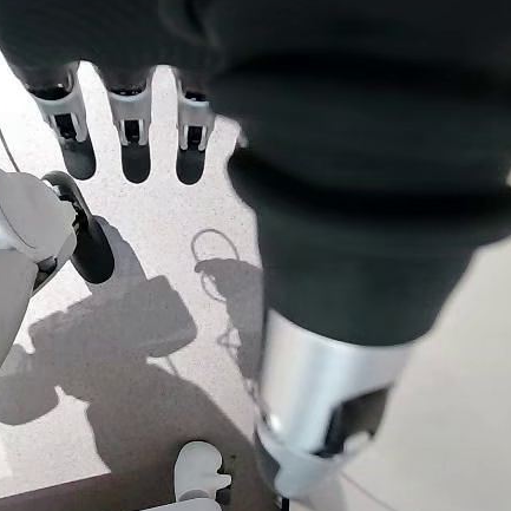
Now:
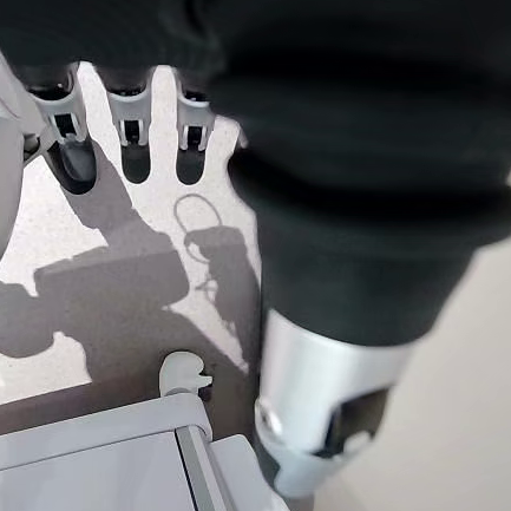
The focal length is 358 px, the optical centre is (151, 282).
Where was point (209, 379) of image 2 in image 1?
[228, 478]
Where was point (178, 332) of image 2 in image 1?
[195, 422]
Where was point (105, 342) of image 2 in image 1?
[118, 431]
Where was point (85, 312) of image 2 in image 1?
[98, 399]
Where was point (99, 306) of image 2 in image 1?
[113, 393]
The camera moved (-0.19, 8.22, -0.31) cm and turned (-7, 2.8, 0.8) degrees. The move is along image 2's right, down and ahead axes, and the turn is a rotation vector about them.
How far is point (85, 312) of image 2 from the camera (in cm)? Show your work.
Same point in image 1: (98, 399)
Lens distortion: small
With the camera's turn undone = (98, 399) rotated by (7, -2.8, -0.8) degrees = (83, 354)
Parallax in y = 354 − 312 = 42 px
Pixels from centre = 354 − 282 = 72 px
Depth = (focal length × move down − pixels from centre × move ahead) ÷ parallax = (358 × 8.22 − 72 × (-0.31)) ÷ 42 = (2942.76 − (-22.32)) ÷ 42 = 2965.08 ÷ 42 = 70.6 cm
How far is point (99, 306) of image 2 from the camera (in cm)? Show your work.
Same point in image 1: (113, 393)
Lens distortion: small
With the camera's turn undone = (113, 393) rotated by (7, -2.8, -0.8) degrees = (98, 348)
Parallax in y = 348 − 306 = 42 px
Pixels from centre = 348 − 282 = 66 px
Depth = (focal length × move down − pixels from centre × move ahead) ÷ parallax = (358 × 8.22 − 66 × (-0.31)) ÷ 42 = (2942.76 − (-20.46)) ÷ 42 = 2963.22 ÷ 42 = 70.6 cm
